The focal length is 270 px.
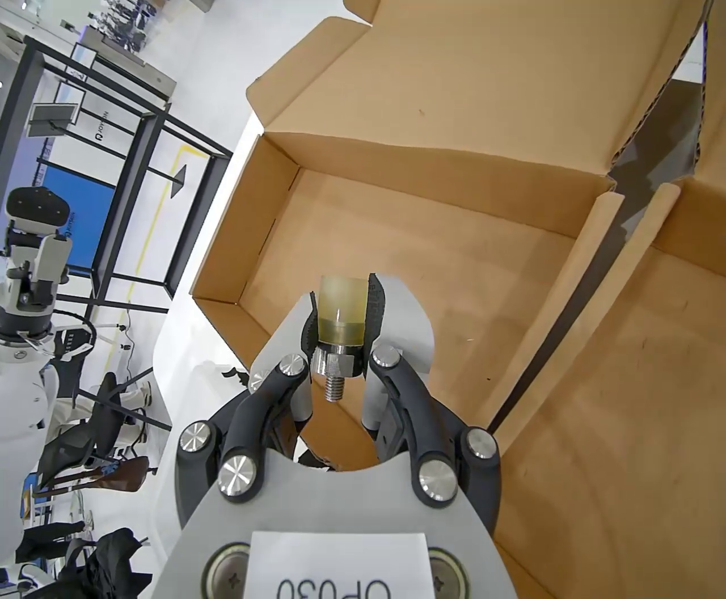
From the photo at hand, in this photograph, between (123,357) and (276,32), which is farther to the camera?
(123,357)

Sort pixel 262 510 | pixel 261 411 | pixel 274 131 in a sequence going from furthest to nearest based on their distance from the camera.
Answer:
1. pixel 274 131
2. pixel 261 411
3. pixel 262 510

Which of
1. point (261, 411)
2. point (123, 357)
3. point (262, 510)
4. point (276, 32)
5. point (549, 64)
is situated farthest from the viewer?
point (123, 357)

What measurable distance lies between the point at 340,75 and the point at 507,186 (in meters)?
0.239

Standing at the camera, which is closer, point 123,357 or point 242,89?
point 242,89

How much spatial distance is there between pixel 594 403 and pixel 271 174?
0.362 metres

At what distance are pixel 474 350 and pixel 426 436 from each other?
146 mm

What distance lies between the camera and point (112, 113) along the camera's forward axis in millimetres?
2918

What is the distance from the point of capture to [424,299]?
8.89 inches

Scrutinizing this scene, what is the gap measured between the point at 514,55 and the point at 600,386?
22.3 cm

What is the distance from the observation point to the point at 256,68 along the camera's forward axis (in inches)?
82.11

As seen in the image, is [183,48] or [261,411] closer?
[261,411]

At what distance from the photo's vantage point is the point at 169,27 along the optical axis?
3003 mm

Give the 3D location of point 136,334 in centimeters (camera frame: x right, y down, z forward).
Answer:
(-213.4, 41.1, 271.5)

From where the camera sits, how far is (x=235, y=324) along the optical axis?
30.6cm

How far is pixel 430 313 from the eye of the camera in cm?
22.0

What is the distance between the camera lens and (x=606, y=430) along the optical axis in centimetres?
14.0

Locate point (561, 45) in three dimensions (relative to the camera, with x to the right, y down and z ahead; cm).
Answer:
(14.2, -16.5, 15.8)

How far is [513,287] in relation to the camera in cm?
18.5

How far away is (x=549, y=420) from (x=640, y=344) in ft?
0.218

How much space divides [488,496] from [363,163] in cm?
25.0

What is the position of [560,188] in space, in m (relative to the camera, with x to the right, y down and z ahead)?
(0.115, -0.057, 0.138)

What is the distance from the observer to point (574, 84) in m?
0.140
